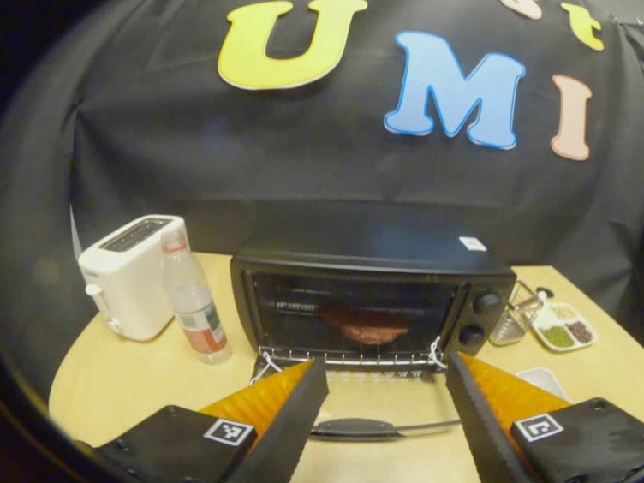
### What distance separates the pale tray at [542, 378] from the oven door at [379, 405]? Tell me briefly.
The pale tray at [542, 378] and the oven door at [379, 405] sit about 10.5in from each other.

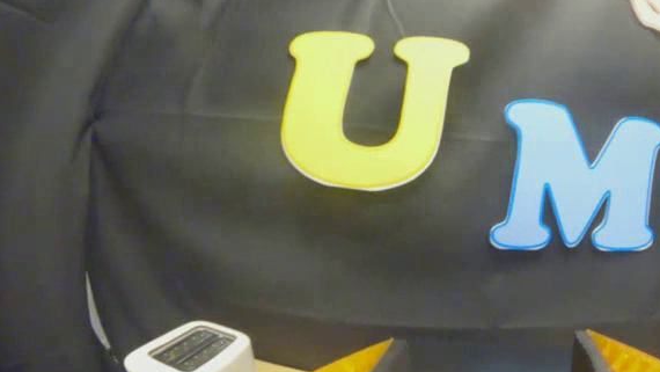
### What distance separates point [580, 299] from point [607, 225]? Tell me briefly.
Point [580, 299] and point [607, 225] sit about 7.1in from each other.

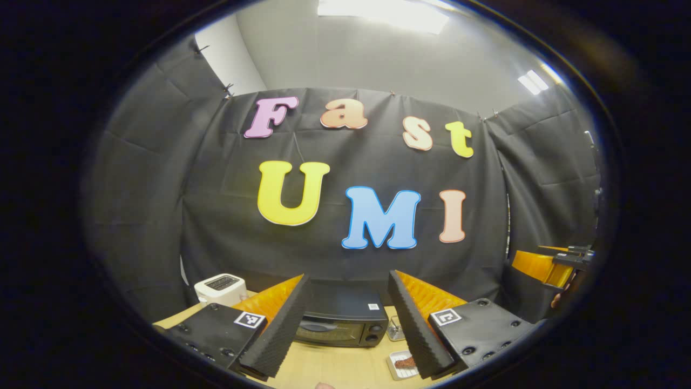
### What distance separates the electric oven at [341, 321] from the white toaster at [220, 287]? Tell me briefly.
The electric oven at [341, 321] and the white toaster at [220, 287] sit about 18.3in from each other.

